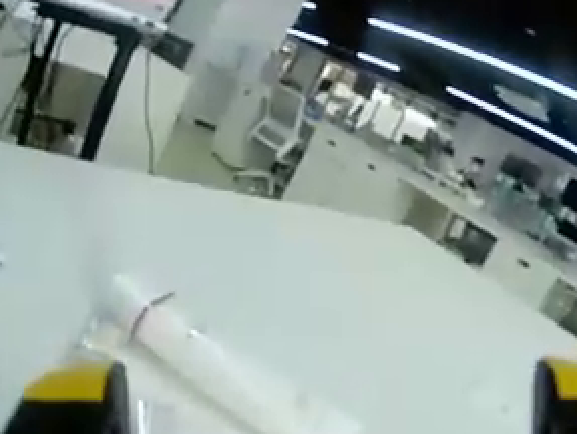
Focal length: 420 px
Prompt: Which would the camera see as farther away: the spot at [204, 45] or the spot at [47, 107]? Format: JSON
Response: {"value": "spot at [204, 45]"}

Prompt: How far is the spot at [270, 33] from me, looking through this camera (centimetres)? Format: JSON
Response: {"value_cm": 413}

Prompt: Tell me the distance between the spot at [47, 107] and the spot at [214, 416]. I need it in centimetres. Format: JSON
Response: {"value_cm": 188}

Prompt: Which sits in front relative to the camera, the spot at [210, 228] or the spot at [214, 416]? Format: JSON
Response: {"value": "spot at [214, 416]"}

Prompt: how far is the spot at [477, 97] from the spot at [204, 45] in real life
I need it in centimetres. Format: JSON
Response: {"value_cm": 300}

